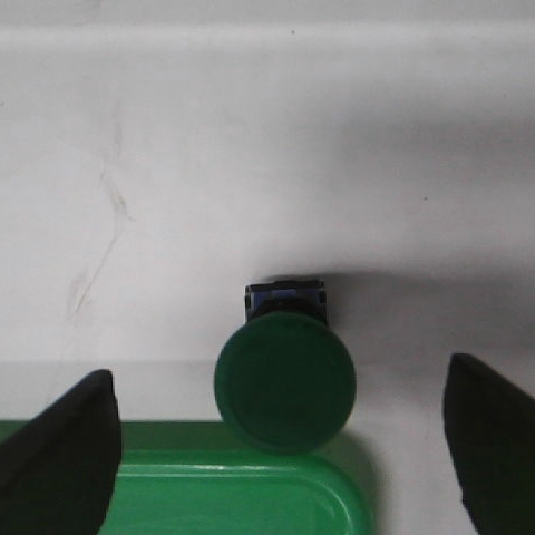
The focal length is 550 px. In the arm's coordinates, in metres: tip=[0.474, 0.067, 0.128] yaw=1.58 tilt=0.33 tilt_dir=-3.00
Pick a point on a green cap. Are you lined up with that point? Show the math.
Green cap: pixel (285, 380)
Where the gripper would land: (293, 369)
Error right in the image ≈ -0.002 m
Error up in the image ≈ -0.003 m
Image right, in the arm's axes = (cos(yaw), sin(yaw)) = (cos(1.58), sin(1.58)) = (-0.009, 1.000)
Image up, in the arm's axes = (-sin(yaw), cos(yaw)) = (-1.000, -0.009)
Move = error right * image right + error up * image up = -0.002 * (-0.009, 1.000) + (-0.003) * (-1.000, -0.009) = (0.003, -0.002) m
Target = tip + move = (0.474, 0.067) + (0.003, -0.002) = (0.477, 0.065) m
Distance to move = sqrt(0.003^2 + (-0.002)^2) = 0.004 m
Lined up (within 0.02 m)? 0.004 < 0.02, so yes
